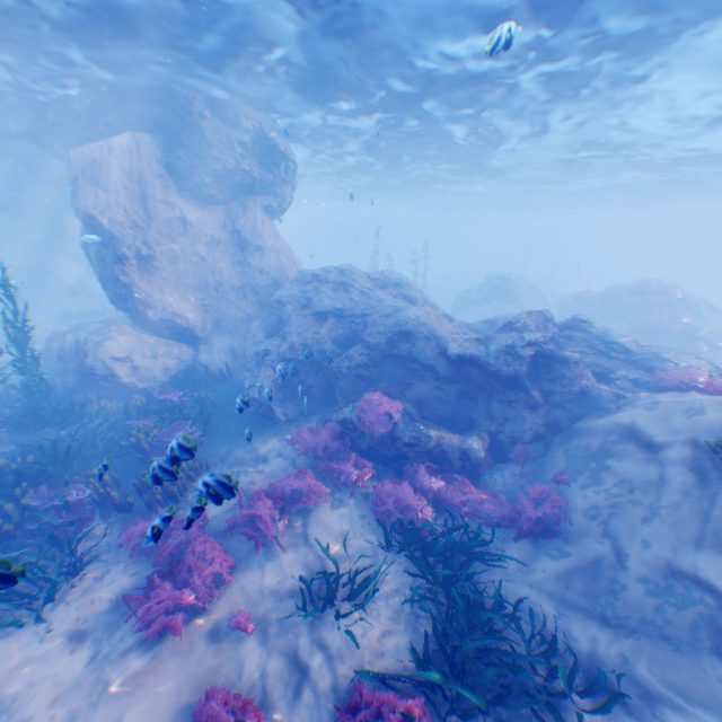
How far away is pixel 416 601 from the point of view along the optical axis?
662 cm

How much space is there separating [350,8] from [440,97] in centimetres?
702

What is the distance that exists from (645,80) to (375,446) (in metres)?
17.7

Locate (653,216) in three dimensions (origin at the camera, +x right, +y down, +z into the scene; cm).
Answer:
(4795, -2374, 5912)

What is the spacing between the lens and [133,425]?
10641 millimetres

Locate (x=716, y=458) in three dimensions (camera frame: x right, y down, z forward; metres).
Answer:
(6.76, 1.85, 6.86)

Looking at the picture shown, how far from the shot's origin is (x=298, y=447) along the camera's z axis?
9.76 meters

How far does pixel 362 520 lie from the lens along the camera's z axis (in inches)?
326

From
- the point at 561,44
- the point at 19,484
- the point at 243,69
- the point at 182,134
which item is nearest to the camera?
the point at 19,484

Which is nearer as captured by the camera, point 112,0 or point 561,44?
point 112,0

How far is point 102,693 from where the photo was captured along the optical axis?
5.18 m

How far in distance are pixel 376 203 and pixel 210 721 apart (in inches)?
2008

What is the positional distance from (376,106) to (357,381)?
13600mm

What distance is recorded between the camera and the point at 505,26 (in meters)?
6.99

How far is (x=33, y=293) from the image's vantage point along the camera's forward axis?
25594mm

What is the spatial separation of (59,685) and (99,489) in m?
4.15

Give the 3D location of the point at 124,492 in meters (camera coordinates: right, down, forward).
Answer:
(-5.97, 3.32, 9.12)

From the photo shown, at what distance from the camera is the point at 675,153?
2403 centimetres

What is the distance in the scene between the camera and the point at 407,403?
10820mm

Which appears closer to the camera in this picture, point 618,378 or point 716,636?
point 716,636

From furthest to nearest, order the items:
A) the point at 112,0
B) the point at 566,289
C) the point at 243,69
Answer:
the point at 566,289 > the point at 243,69 > the point at 112,0

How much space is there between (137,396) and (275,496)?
7.73 meters

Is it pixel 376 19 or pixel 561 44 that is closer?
pixel 376 19
